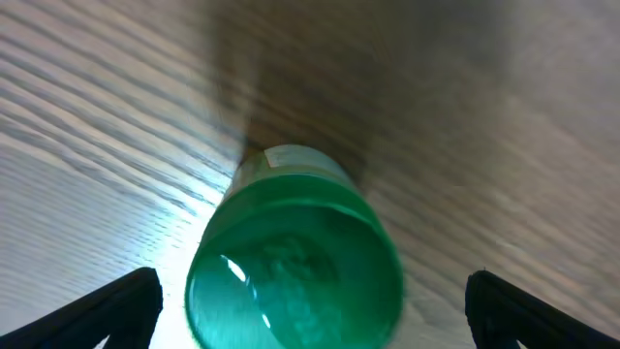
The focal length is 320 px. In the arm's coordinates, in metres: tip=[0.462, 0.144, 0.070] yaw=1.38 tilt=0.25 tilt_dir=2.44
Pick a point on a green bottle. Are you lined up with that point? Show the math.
Green bottle: at (294, 267)
Spot straight below the gripper: (308, 286)
Error right in the picture: about -0.005 m
Error up in the picture: about 0.009 m
Picture right, in the arm's axes = (cos(yaw), sin(yaw)) = (cos(1.38), sin(1.38)) = (0.190, 0.982)
Picture up, in the arm's axes = (-sin(yaw), cos(yaw)) = (-0.982, 0.190)
Move = error right * picture right + error up * picture up = -0.005 * (0.190, 0.982) + 0.009 * (-0.982, 0.190) = (-0.010, -0.003) m
Goal = tip + move = (0.462, 0.144) + (-0.010, -0.003) = (0.452, 0.141) m
Distance to move = sqrt((-0.010)^2 + (-0.003)^2) = 0.010 m
Lined up (within 0.02 m)? 0.010 < 0.02, so yes
